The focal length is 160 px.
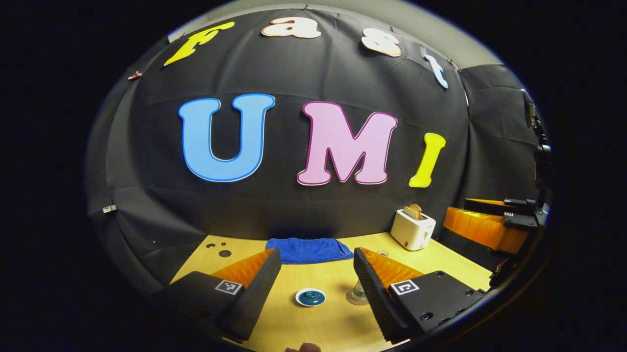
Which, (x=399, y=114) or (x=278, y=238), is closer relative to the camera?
(x=399, y=114)

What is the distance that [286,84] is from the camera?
417 mm

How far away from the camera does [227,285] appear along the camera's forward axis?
58 mm

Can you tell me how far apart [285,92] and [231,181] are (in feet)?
1.249

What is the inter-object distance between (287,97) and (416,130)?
1.752 feet

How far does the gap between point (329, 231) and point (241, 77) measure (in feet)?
2.551

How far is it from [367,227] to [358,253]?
2.052 ft

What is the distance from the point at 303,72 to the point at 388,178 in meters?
0.562

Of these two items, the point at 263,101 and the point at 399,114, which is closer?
the point at 263,101

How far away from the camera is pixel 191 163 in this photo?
0.401 metres

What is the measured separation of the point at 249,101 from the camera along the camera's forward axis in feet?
1.314

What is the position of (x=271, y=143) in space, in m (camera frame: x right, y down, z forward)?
(-0.133, -0.130, 0.468)

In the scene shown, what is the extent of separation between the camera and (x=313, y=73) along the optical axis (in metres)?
0.423

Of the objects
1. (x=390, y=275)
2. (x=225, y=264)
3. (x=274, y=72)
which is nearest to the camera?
(x=390, y=275)

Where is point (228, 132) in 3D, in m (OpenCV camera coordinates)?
(-0.267, -0.165, 0.415)

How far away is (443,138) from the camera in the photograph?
1.801 feet

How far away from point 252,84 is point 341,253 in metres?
0.775

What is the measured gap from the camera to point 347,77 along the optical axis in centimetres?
44.8

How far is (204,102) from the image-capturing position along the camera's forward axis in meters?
0.357

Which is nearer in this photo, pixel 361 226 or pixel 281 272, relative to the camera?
pixel 281 272

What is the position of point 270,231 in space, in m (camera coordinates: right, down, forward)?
(-0.186, 0.255, 0.622)

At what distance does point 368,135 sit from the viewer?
51.2 centimetres

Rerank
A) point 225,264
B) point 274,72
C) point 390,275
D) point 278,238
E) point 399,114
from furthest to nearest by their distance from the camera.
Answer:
point 278,238
point 399,114
point 225,264
point 274,72
point 390,275
